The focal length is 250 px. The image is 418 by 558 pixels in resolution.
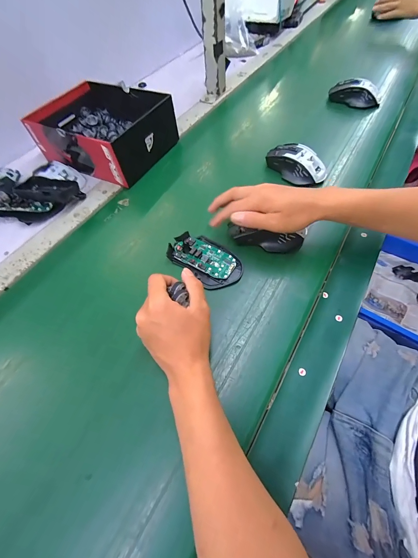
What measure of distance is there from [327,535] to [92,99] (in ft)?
2.94

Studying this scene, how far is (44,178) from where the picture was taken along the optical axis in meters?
0.47

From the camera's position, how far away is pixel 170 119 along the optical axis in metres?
0.52

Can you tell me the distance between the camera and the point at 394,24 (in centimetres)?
82.4

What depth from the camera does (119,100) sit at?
557 millimetres

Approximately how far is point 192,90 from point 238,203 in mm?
592

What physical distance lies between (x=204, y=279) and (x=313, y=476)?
328 millimetres

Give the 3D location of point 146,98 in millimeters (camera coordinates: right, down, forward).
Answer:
(-132, -381, 531)

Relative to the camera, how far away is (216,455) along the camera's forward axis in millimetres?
218

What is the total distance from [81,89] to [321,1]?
112.5cm

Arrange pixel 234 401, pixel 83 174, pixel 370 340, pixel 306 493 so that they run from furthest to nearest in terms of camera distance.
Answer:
pixel 83 174 → pixel 370 340 → pixel 306 493 → pixel 234 401

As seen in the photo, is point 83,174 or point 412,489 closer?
point 412,489

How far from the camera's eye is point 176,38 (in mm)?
741

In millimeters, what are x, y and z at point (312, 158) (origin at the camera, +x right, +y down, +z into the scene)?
(184, -214, 447)

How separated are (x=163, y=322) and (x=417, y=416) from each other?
395 millimetres

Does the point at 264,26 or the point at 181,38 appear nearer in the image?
the point at 181,38

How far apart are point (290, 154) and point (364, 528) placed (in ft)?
1.85

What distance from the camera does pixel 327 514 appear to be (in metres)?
0.34

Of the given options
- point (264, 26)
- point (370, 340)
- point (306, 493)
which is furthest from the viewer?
point (264, 26)

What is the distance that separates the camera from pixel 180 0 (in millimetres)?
669

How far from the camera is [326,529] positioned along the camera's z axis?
338 mm

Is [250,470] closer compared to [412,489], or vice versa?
[250,470]

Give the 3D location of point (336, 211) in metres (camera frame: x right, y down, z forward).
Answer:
(0.163, -0.086, 0.319)
